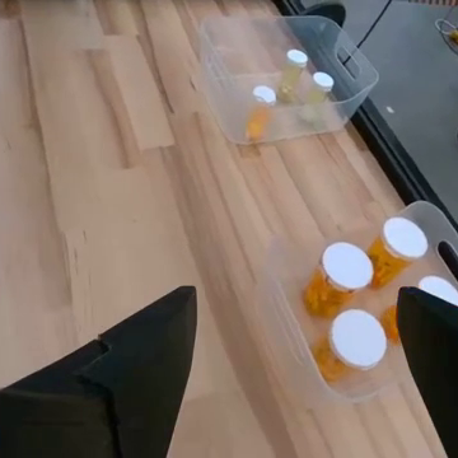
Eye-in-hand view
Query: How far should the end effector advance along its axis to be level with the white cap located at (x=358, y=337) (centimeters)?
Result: Approx. 17.5 cm.
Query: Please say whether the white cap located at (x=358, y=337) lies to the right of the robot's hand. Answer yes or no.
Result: yes
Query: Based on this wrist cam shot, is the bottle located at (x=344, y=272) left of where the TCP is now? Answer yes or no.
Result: no
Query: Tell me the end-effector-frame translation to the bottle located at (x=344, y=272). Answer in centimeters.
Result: Right 5.6 cm; down 9.6 cm; forward 21.4 cm.
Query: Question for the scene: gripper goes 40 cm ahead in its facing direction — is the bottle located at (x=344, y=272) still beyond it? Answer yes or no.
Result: no
